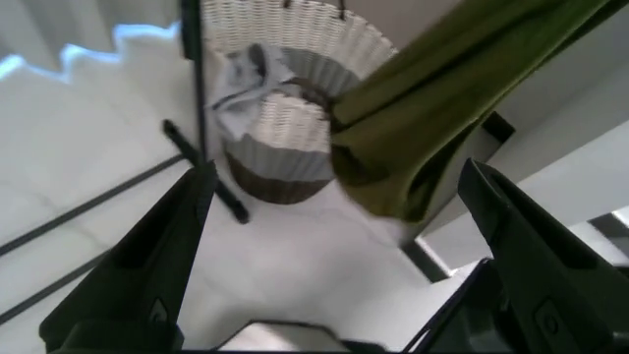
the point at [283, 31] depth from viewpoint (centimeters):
79.4
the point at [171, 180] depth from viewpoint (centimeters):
91.5
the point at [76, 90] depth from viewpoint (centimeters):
97.0
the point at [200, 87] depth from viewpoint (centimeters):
62.9
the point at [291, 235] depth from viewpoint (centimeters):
94.2
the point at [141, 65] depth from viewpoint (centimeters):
108.1
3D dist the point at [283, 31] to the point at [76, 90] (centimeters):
68.9
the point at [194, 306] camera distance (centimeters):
78.5
